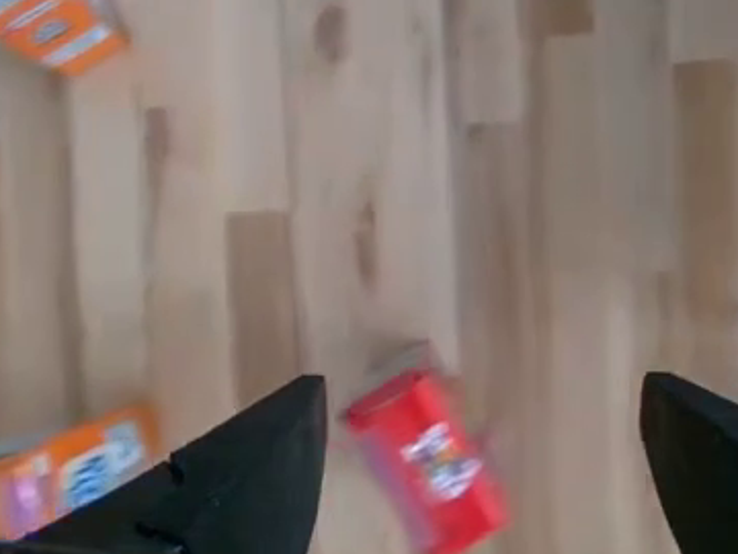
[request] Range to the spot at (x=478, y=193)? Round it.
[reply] Around 0.38 m.
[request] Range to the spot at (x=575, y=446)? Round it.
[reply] Around 0.38 m.
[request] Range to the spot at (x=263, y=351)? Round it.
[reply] Around 0.40 m.
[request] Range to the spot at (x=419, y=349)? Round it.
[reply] Around 0.38 m.
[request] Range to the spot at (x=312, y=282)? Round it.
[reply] Around 0.39 m.
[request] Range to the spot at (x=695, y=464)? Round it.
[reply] Around 0.08 m.
